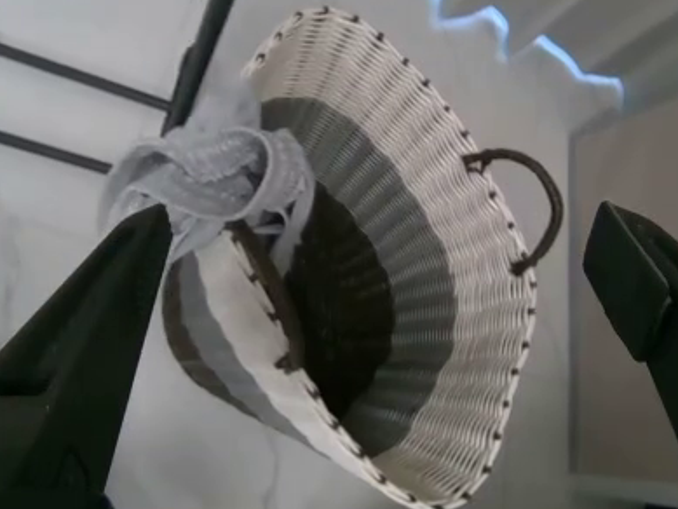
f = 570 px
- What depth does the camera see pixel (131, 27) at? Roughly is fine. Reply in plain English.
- Estimated at 98 centimeters.
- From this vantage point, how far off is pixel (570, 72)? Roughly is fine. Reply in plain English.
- I'd say 141 centimeters.
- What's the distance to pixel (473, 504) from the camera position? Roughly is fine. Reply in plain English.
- About 103 centimeters.
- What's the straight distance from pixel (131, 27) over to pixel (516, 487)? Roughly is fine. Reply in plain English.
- ~110 centimeters
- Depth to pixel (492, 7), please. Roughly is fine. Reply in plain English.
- Pixel (492, 7) sits about 130 centimeters away.
